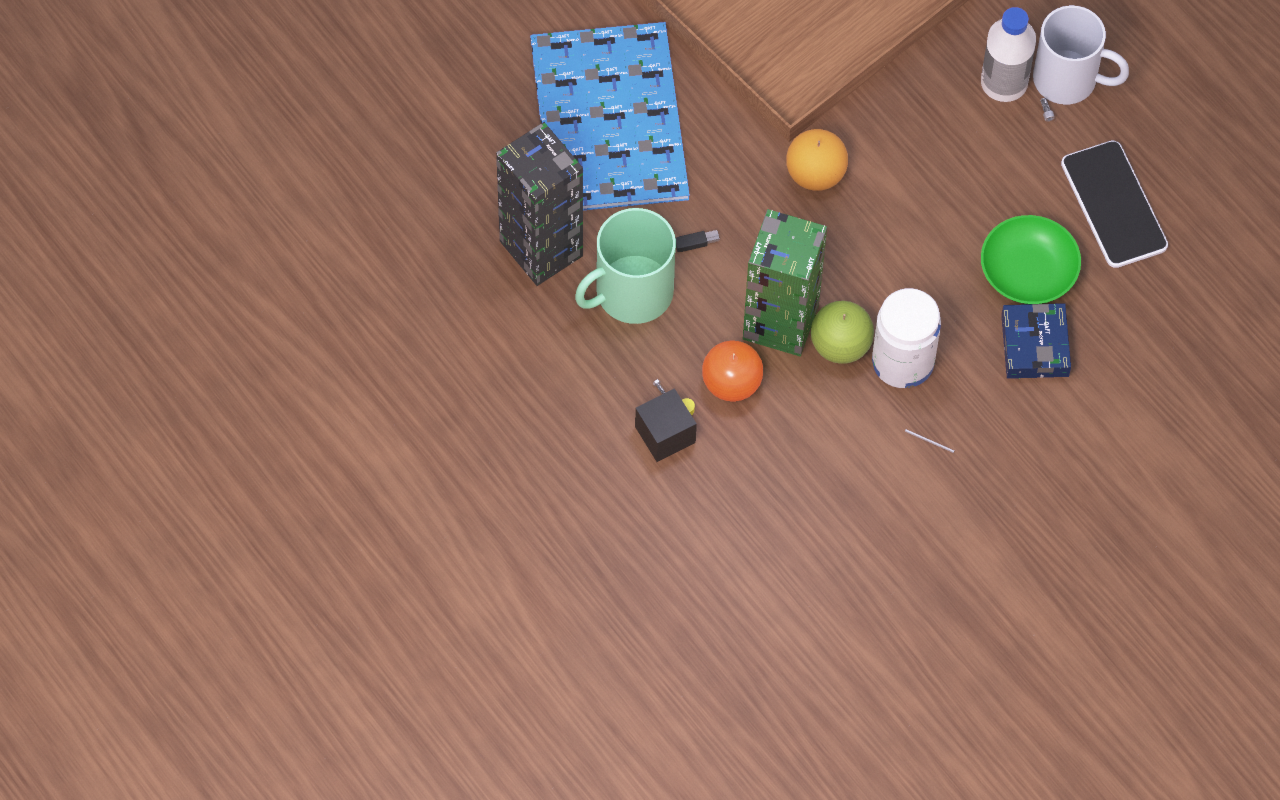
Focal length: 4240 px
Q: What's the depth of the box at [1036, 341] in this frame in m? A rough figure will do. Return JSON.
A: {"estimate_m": 4.9}
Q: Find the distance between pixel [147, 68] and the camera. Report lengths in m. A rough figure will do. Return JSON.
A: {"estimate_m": 5.0}
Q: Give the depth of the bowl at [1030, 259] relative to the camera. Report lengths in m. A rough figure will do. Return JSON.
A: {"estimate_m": 4.9}
